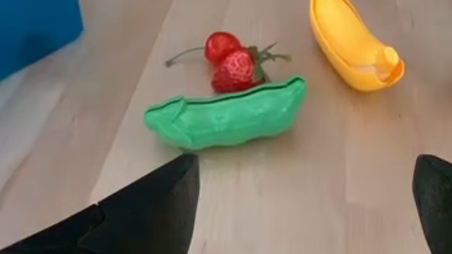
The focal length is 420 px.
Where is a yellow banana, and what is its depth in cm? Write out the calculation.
Location: (354, 39)
Edges: (327, 60), (365, 25)
Apparent size = √((365 - 327)² + (60 - 25)²) = 52 px
Actual size ≈ 3.3 cm
Depth = focal length · actual size / apparent size = 420 · 3.3 / 52 = 26.7 cm
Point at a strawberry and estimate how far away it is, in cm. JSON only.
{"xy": [228, 64], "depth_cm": 26.1}
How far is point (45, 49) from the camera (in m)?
0.294
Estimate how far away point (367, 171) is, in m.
0.235
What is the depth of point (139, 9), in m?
0.340
